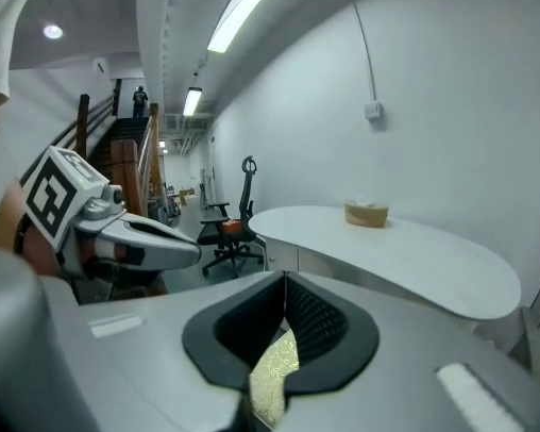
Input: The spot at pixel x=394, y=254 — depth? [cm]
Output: 39.4
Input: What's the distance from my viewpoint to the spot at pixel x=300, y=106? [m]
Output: 1.128
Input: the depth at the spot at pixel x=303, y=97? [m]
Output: 1.070
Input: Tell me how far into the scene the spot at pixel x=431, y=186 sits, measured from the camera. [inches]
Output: 21.9
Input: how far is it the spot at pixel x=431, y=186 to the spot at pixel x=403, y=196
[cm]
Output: 15.6
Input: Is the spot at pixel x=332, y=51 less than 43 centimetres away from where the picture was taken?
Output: Nope
